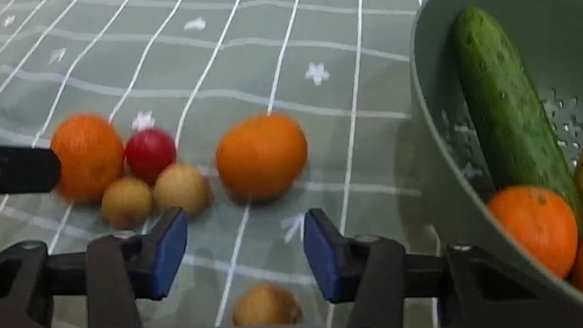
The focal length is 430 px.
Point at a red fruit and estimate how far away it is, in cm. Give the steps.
Position in the image: (148, 149)
Edges: (131, 171), (168, 133)
Apparent span = √((168 − 131)² + (171 − 133)²) = 53 px
Physical span ≈ 2.7 cm
Distance from the camera = focal length × physical span ÷ apparent span = 430 × 2.7 ÷ 53 = 21.9 cm
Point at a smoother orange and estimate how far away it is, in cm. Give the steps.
Position in the image: (87, 146)
Edges: (84, 113), (90, 201)
Apparent span = √((90 − 84)² + (201 − 113)²) = 88 px
Physical span ≈ 4.4 cm
Distance from the camera = focal length × physical span ÷ apparent span = 430 × 4.4 ÷ 88 = 21.5 cm
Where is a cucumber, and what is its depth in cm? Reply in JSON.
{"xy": [510, 120], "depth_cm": 16.5}
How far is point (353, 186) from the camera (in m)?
0.209
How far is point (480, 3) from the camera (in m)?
0.198
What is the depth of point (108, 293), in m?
0.071
